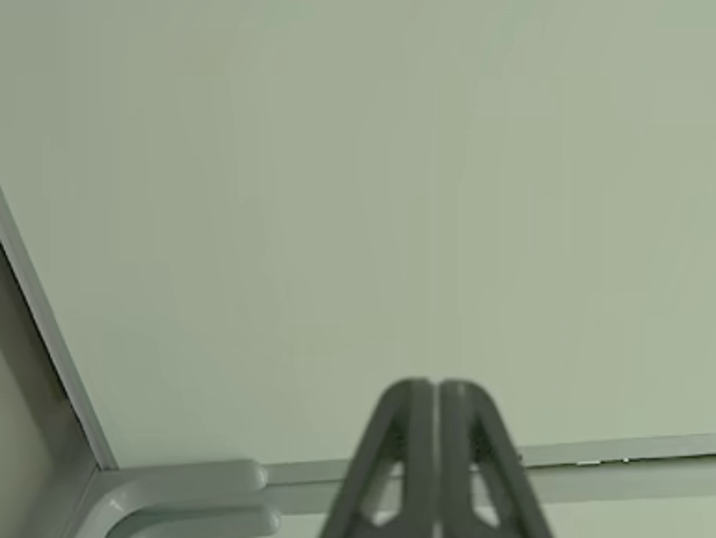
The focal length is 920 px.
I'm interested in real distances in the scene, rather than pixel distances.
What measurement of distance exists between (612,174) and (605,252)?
7.2 cm

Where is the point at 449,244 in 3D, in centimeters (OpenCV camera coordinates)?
(8.0, -2.0, 79.5)

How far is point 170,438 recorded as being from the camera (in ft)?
3.073

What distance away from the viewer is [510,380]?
85.6 cm

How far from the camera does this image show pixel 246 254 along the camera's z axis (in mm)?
819

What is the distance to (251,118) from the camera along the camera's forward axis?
755 millimetres

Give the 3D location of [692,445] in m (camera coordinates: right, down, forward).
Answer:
(0.331, 0.174, 0.879)

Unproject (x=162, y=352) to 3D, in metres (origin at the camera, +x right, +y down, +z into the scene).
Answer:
(-0.184, 0.081, 0.881)

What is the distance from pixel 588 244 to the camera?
2.565 feet

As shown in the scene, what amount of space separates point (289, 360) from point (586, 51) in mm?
385

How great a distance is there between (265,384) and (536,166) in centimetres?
33.5

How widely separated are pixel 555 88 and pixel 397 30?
0.129 meters

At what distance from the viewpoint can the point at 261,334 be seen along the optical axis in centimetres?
85.9

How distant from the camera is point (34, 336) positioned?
97.2 cm

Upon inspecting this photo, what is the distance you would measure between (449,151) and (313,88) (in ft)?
0.388

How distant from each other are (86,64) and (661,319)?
0.528m

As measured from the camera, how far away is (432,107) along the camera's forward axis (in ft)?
2.408

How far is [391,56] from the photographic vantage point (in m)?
0.718
